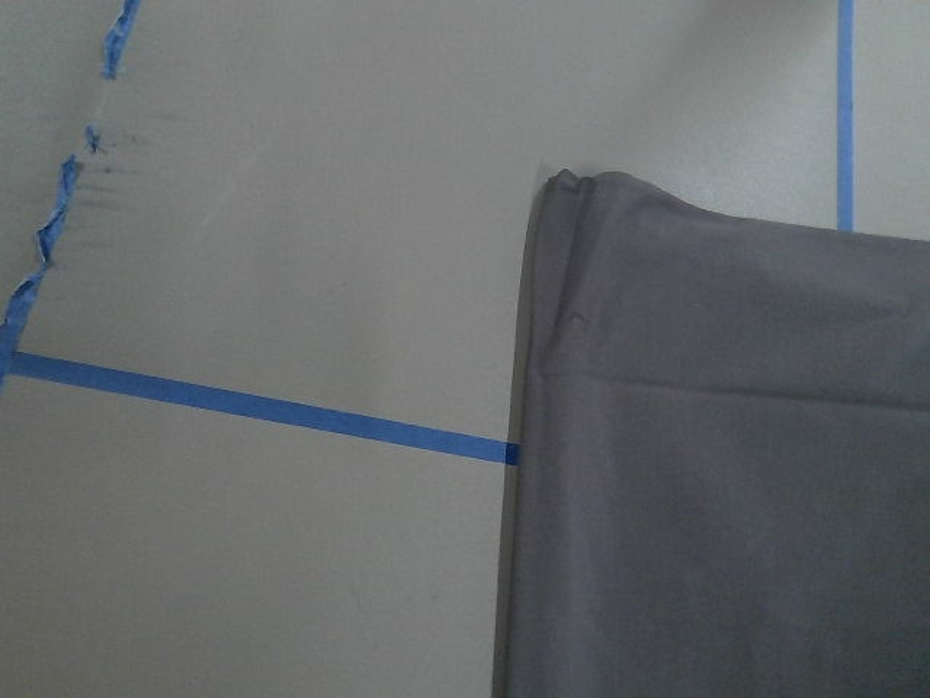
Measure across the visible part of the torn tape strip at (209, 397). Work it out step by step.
True size ≈ 22.7 cm
Opposite edges: (11, 362), (518, 454)
Size in pixels = √((518 - 11)² + (454 - 362)²) = 515 px
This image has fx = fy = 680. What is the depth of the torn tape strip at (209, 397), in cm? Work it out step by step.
Distance = focal length × true size / size in pixels = 680 × 22.7 / 515 = 30.0 cm
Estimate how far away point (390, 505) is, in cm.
30.3
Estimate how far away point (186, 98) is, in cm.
33.5
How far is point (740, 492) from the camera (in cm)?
32.9
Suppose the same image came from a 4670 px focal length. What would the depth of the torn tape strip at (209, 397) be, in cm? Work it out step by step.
Distance = focal length × true size / size in pixels = 4670 × 22.7 / 515 = 205.8 cm
